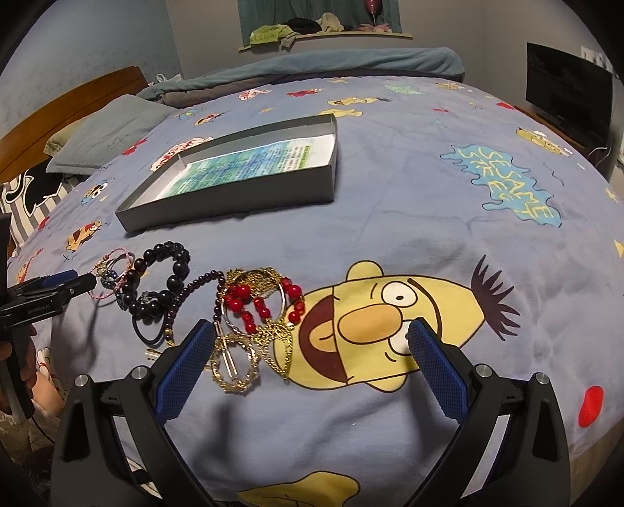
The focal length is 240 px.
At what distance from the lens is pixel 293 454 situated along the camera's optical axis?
0.099 metres

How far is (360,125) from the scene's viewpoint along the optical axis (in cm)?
35.2

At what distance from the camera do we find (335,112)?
43.4 cm

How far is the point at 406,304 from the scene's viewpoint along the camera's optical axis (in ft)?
0.454

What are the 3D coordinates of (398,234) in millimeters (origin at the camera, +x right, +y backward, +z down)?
(64, -161, -15)

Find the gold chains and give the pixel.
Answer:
(272, 335)

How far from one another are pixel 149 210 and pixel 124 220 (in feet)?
0.208

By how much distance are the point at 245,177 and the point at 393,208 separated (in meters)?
0.188

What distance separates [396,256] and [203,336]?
0.415ft

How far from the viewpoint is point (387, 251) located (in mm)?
157

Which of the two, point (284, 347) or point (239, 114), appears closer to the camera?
point (284, 347)

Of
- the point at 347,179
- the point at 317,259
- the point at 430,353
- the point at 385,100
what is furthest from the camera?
the point at 385,100

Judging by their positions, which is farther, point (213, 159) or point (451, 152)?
point (213, 159)

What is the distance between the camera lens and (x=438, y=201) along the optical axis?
193mm

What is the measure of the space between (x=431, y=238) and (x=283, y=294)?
0.361 ft

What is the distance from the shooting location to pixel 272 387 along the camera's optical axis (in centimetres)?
12.9

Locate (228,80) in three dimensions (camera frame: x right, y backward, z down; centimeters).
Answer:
(-41.8, -95.7, -91.2)

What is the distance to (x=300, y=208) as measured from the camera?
210 mm
